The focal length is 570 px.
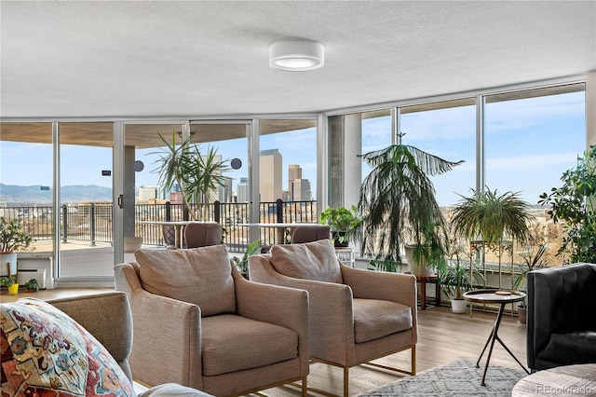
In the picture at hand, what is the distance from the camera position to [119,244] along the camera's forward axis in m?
7.96

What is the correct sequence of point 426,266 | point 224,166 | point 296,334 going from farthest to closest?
point 224,166 > point 426,266 > point 296,334

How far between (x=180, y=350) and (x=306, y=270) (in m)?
1.26

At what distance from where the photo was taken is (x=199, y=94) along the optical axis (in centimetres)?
630

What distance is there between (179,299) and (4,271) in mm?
5367

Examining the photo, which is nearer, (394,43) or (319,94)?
(394,43)

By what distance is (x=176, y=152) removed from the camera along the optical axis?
300 inches

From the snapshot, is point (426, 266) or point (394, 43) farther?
point (426, 266)

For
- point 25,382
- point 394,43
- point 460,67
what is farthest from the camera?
point 460,67

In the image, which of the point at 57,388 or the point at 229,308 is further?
the point at 229,308

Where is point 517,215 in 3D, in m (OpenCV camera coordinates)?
(2.11, 0.17, 5.45)

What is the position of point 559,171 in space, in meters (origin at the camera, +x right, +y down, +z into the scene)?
(2.61, -0.27, 5.65)

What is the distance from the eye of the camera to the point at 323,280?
12.8 ft

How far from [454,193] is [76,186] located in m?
5.18

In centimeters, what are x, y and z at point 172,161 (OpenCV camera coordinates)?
(-168, -49, 760)

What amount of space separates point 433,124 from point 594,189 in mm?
2233

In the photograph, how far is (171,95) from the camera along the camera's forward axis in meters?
6.34

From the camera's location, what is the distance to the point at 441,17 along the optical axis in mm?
3670

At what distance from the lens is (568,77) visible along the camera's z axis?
17.9 feet

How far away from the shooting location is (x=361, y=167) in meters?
7.44

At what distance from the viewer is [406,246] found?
619cm

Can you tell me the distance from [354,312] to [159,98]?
4069mm

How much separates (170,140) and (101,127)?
1.04 m
